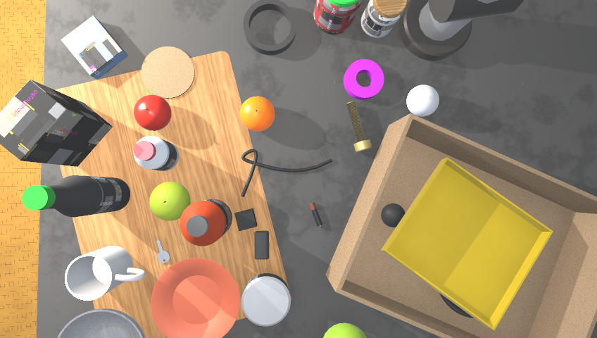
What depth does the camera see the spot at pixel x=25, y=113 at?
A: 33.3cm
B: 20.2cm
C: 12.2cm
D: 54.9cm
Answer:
D
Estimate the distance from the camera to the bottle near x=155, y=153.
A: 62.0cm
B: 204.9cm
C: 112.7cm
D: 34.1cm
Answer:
A
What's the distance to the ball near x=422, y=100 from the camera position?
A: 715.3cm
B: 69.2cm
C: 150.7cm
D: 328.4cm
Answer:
B
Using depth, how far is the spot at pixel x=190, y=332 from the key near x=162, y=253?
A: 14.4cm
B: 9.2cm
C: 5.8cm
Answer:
A
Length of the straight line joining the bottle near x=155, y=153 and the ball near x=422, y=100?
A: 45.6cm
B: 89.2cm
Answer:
A
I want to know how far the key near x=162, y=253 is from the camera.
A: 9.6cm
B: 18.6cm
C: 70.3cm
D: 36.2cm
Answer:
C
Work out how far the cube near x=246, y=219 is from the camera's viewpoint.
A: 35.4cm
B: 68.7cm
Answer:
B
